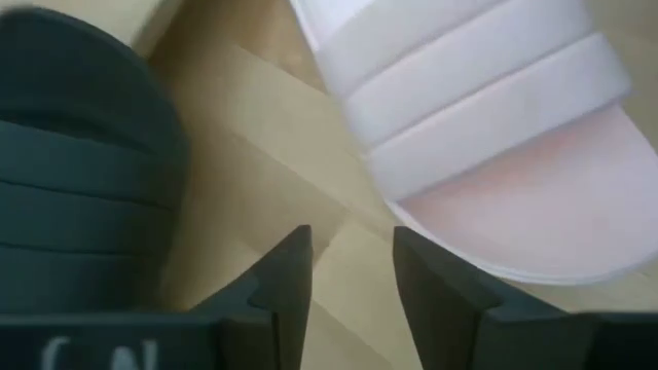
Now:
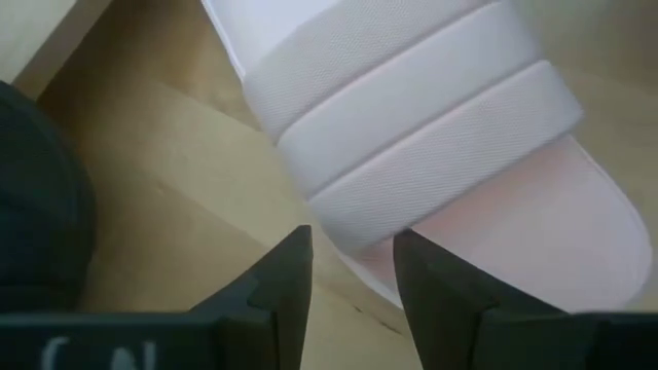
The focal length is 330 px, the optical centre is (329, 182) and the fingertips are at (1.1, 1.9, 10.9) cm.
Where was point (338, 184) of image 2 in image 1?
[393, 141]
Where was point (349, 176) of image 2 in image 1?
[399, 133]
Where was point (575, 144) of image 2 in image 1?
[620, 111]
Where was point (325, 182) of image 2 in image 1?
[382, 138]
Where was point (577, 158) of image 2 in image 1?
[621, 124]
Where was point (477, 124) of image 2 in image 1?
[525, 92]
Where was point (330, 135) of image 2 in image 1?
[386, 98]
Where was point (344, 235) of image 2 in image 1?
[393, 185]
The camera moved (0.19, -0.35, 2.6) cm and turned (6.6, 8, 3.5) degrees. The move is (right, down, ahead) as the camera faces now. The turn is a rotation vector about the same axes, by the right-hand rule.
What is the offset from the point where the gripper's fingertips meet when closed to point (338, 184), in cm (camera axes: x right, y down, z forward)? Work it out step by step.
Same point in image 1: (393, 141)
Lens distortion: small
Corrected for the turn = (393, 141) rotated by (-6.6, -8, -3.5) degrees = (344, 177)
Parallax in y = 177 - 184 = -7 px, too small to triangulate
Depth ≈ 10.2 cm
Right of the camera = (x - centre x) · depth / focal length = (338 - 329) · 10.2 / 330 = 0.3 cm
Down from the camera = (y - centre y) · depth / focal length = (184 - 182) · 10.2 / 330 = 0.1 cm
From the fingertips = (right, down, depth) - fingertips = (0.3, 0.1, 10.2) - (1.1, 1.9, 10.9) = (-0.8, -1.8, -0.7) cm
Would the fingertips close on that exact spot? no
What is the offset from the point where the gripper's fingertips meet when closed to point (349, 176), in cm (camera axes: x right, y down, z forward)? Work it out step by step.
Same point in image 1: (399, 133)
Lens distortion: small
Corrected for the turn = (399, 133) rotated by (-6.6, -8, -3.5) degrees = (350, 169)
Parallax in y = 169 - 176 = -7 px, too small to triangulate
Depth ≈ 10.1 cm
Right of the camera = (x - centre x) · depth / focal length = (349 - 329) · 10.1 / 330 = 0.6 cm
Down from the camera = (y - centre y) · depth / focal length = (176 - 182) · 10.1 / 330 = -0.2 cm
From the fingertips = (right, down, depth) - fingertips = (0.6, -0.2, 10.1) - (1.1, 1.9, 10.9) = (-0.5, -2.1, -0.8) cm
Would the fingertips close on that exact spot? no
